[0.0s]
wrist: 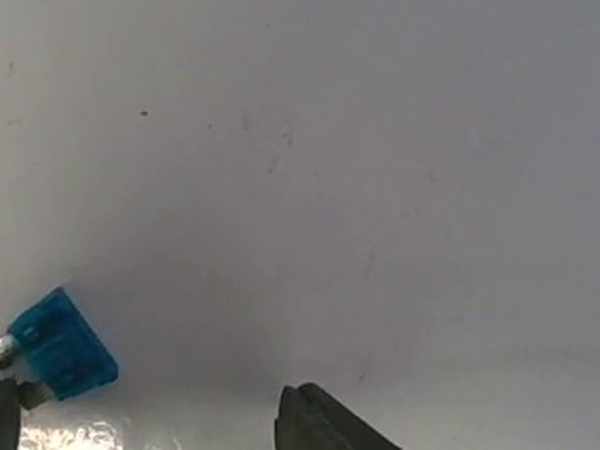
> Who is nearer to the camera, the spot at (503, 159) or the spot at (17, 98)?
the spot at (17, 98)
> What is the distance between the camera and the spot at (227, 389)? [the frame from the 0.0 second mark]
~0.152 meters
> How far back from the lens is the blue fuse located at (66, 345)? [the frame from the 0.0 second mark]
~0.141 meters
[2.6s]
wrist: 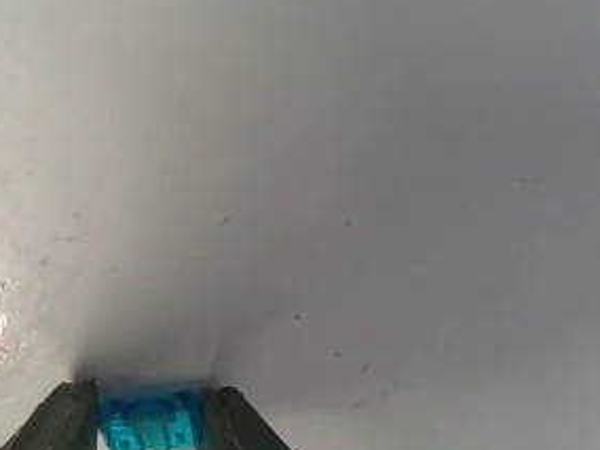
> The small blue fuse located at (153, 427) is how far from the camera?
~0.141 meters
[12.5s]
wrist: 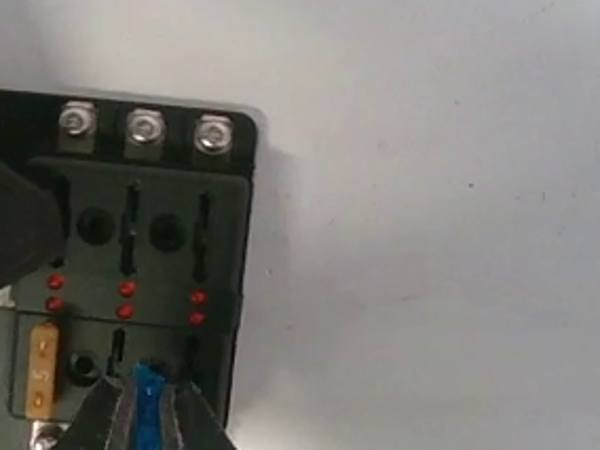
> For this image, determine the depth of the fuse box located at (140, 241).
~0.172 meters
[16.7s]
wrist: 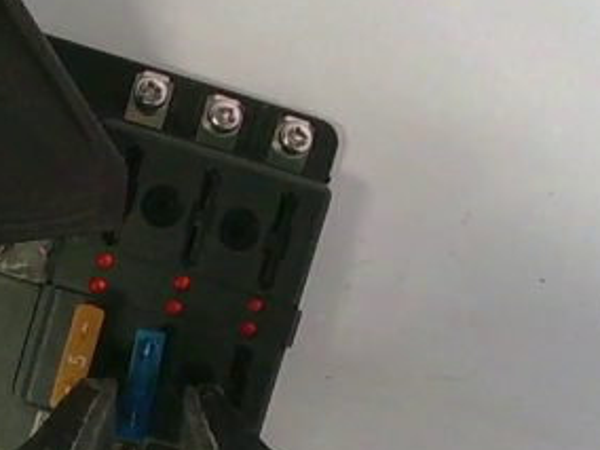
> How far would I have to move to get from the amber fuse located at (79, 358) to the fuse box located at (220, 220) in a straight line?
~0.039 meters
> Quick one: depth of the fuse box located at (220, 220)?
~0.164 meters
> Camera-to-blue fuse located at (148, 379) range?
~0.158 meters
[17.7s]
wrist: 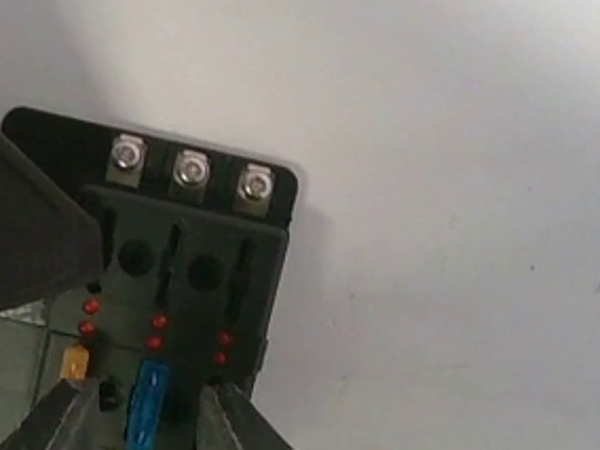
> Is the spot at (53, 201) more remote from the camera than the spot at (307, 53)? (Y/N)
N
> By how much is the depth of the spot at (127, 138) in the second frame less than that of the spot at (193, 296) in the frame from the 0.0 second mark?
0.023 meters
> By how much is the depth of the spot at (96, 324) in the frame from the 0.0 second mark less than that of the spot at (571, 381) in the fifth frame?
0.062 meters
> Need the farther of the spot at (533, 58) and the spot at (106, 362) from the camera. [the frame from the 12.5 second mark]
the spot at (533, 58)
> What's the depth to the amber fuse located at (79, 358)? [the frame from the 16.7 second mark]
~0.155 meters
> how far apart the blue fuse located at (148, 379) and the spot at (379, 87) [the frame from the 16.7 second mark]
~0.083 meters
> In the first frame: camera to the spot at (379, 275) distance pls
~0.153 meters
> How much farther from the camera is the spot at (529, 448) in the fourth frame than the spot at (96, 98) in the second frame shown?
0.079 meters
